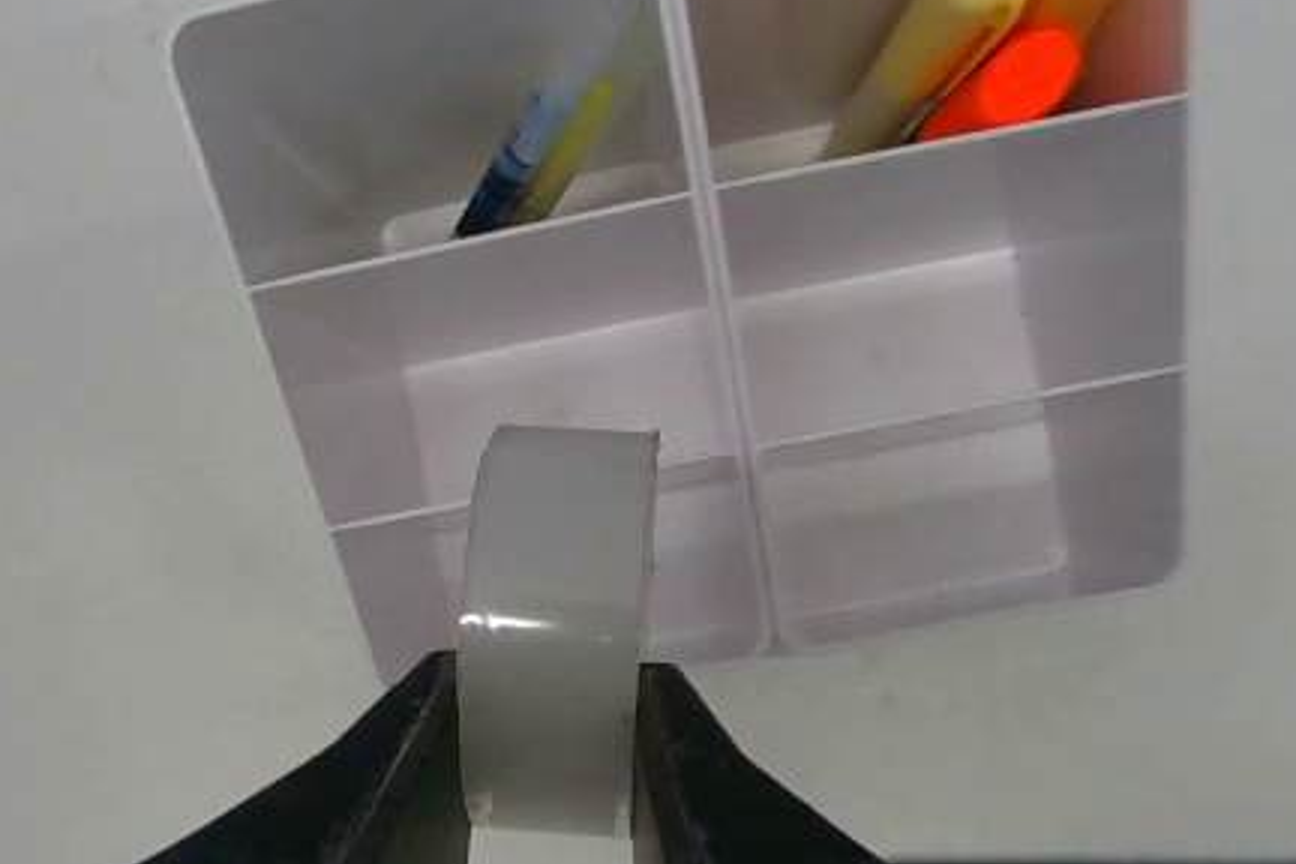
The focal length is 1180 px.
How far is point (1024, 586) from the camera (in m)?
0.336
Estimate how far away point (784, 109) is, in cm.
31.3
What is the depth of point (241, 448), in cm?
35.7
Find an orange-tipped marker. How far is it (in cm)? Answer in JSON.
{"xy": [1027, 76], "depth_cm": 23.2}
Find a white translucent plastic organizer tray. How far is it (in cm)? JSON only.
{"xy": [901, 361], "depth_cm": 33.7}
